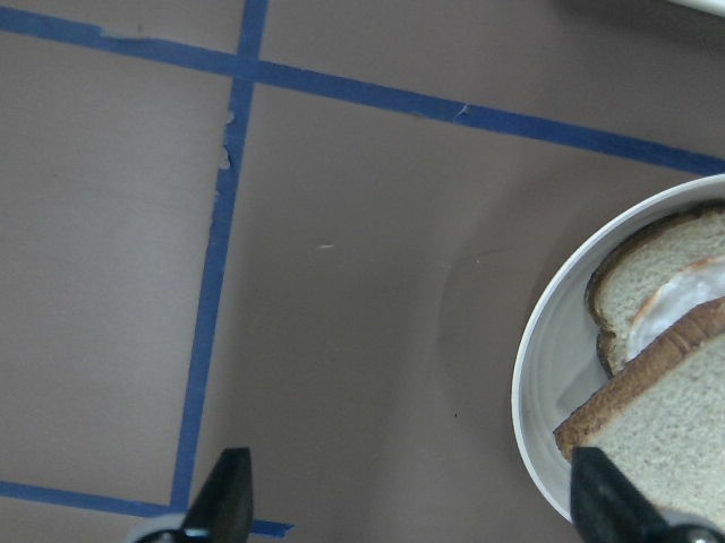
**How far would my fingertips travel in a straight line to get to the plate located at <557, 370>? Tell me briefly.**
About 14 cm straight-line.

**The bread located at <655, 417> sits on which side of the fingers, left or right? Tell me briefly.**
The answer is right.

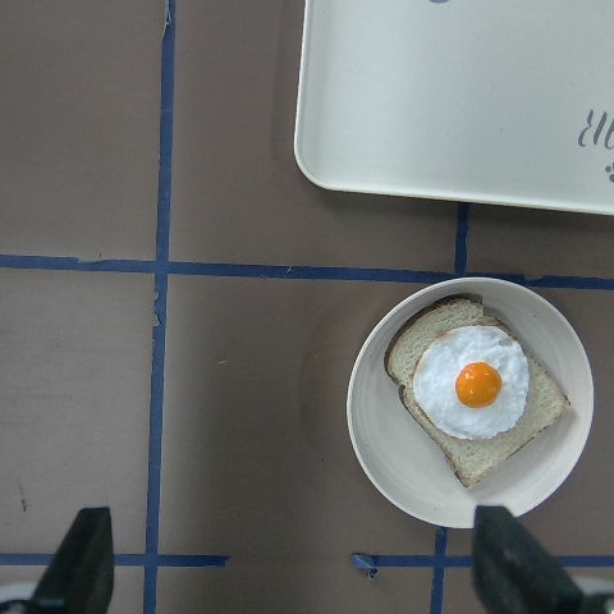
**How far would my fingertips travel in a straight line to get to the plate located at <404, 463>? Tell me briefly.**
About 35 cm straight-line.

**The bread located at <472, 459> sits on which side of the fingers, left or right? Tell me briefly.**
The answer is right.

